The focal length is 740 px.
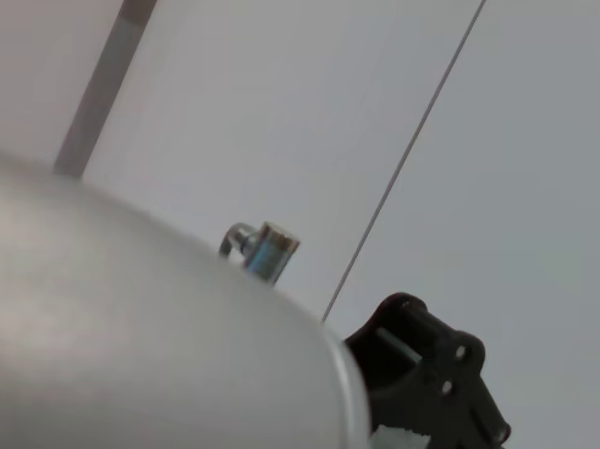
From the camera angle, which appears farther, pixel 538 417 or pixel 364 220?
pixel 364 220

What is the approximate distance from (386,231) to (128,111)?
36.6 cm

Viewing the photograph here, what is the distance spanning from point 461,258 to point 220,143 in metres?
0.273

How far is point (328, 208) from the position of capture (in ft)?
1.924

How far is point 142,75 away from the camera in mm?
775

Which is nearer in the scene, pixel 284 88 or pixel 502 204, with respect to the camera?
pixel 502 204

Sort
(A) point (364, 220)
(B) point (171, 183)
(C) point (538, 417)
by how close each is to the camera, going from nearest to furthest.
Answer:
(C) point (538, 417), (A) point (364, 220), (B) point (171, 183)

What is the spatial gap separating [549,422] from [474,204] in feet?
0.474

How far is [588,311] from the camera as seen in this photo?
43.4 cm

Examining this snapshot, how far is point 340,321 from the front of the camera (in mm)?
555

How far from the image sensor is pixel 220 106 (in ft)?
2.239

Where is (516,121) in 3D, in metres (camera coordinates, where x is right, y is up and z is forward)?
(0.139, 0.066, 0.485)

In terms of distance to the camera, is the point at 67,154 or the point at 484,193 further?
the point at 67,154

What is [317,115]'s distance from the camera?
1.975 ft

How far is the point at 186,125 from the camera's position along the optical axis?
0.712 m

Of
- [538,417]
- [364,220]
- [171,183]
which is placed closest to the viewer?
[538,417]

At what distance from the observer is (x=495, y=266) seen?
478mm

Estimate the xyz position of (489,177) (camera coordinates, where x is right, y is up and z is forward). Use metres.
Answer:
(0.124, 0.031, 0.492)

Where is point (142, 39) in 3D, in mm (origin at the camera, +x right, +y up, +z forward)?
(-169, 198, 792)

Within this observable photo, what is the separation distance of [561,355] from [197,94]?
0.418 meters

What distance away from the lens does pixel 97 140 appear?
0.815m

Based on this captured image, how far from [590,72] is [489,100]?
6.6 centimetres

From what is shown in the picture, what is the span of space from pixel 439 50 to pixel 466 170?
0.091 meters
